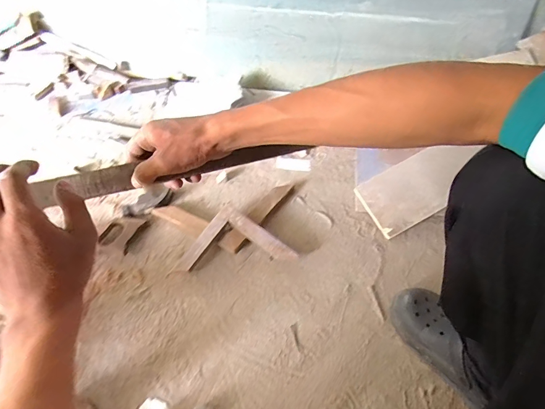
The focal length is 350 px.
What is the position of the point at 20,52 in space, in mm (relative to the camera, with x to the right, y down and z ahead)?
(-822, -494, 1142)

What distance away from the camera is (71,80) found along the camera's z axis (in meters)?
1.106

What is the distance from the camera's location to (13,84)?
1.100m

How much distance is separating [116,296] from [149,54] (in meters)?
0.805

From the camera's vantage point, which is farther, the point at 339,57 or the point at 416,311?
the point at 339,57

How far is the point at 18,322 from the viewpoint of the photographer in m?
0.268

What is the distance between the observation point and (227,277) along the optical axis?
758 millimetres

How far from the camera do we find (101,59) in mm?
1165

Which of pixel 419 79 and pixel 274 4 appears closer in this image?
pixel 419 79

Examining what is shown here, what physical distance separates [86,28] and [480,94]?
49.05 inches

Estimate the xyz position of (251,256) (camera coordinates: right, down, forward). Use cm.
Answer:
(-4.8, 11.6, 78.6)

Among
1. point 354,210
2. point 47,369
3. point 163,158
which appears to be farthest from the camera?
point 354,210

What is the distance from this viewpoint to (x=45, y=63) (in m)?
1.128

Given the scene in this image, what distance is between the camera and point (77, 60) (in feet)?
3.709

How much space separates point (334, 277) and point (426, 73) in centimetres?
54.2

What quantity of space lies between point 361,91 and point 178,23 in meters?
1.002

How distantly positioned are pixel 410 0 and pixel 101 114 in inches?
38.36

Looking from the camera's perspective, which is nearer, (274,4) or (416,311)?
(416,311)

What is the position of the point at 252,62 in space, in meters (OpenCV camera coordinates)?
(-0.064, -0.449, 1.110)

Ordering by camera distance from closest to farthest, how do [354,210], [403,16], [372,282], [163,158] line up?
[163,158] < [372,282] < [354,210] < [403,16]

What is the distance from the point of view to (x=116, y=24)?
3.675ft

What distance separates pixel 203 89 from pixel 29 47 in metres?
0.595

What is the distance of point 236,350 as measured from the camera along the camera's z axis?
0.663 m
